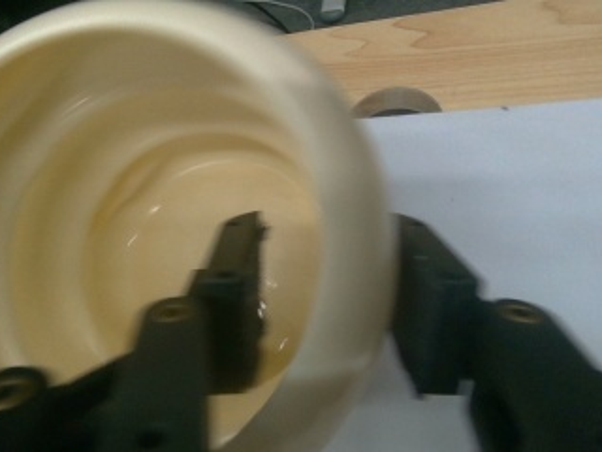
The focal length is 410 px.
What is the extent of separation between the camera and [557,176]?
0.165 m

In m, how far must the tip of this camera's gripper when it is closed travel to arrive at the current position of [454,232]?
0.077

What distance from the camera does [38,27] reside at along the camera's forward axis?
0.092 metres

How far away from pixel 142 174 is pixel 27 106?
0.056m

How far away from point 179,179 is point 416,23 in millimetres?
179

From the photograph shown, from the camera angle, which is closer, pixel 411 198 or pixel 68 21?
pixel 68 21

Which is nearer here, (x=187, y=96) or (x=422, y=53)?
(x=187, y=96)

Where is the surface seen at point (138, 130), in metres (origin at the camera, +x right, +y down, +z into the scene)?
(-0.060, -0.035, 0.147)

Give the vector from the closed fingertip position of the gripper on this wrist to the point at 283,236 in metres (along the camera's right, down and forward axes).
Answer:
(-0.011, -0.002, 0.060)

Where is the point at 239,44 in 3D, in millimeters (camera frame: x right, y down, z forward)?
(-13, -40, 88)

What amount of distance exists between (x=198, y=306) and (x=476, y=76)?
21.1 centimetres

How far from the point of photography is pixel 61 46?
0.310 ft

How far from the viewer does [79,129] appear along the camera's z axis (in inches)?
5.20

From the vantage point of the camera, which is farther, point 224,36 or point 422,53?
point 422,53

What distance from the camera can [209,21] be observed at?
8.9 centimetres

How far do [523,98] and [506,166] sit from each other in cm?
6.2

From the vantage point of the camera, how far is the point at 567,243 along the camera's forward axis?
152 mm

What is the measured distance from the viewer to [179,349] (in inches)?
2.35

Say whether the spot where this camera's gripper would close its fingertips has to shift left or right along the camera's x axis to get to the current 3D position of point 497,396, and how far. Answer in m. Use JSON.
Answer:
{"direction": "right", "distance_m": 0.024}

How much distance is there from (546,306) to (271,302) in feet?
0.320

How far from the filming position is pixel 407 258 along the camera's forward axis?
8.6 centimetres

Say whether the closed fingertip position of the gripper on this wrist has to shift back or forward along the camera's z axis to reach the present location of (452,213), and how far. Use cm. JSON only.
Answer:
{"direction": "forward", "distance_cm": 5.5}

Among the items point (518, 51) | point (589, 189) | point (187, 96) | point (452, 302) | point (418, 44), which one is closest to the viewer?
point (452, 302)

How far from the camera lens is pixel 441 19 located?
0.249 metres

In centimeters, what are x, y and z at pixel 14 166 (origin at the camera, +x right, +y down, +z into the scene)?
(-9.1, -1.9, 12.4)

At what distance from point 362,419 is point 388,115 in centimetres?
13.7

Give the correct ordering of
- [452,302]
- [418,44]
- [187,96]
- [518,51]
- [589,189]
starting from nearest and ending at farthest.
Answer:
[452,302]
[187,96]
[589,189]
[518,51]
[418,44]
